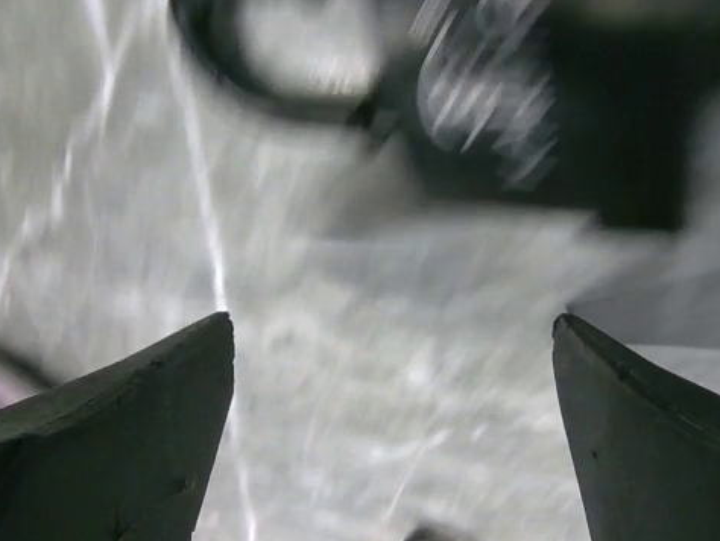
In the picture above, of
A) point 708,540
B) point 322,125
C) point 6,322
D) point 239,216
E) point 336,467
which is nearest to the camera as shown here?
point 708,540

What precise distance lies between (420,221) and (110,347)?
17.3 cm

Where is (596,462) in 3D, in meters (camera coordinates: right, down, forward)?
(0.044, 0.036, 0.110)

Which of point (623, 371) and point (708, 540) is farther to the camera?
point (623, 371)

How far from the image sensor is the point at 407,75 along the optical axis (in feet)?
0.297

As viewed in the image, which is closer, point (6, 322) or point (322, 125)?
point (322, 125)

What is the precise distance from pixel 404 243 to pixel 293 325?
0.060 m

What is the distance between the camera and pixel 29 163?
0.194 meters

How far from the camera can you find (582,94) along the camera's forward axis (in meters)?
0.082

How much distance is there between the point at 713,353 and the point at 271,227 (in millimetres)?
117

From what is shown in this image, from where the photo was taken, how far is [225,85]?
5.40 inches

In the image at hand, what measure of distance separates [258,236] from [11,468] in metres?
0.107

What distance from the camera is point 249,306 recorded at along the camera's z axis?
0.197 metres

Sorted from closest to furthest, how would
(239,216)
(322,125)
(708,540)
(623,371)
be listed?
(708,540) → (623,371) → (322,125) → (239,216)

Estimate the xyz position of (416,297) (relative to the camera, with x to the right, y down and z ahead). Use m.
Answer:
(0.016, 0.007, 0.162)

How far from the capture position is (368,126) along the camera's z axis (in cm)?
12.9

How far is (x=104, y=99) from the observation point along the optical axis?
0.525ft

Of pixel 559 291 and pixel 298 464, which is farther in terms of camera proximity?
pixel 298 464

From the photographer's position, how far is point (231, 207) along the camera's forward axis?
168 mm

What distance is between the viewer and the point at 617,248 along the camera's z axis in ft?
0.410

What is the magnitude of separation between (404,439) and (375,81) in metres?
0.137

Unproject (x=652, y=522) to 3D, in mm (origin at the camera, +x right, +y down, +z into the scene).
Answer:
(42, 36, 84)

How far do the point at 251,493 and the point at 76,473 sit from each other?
24.4cm
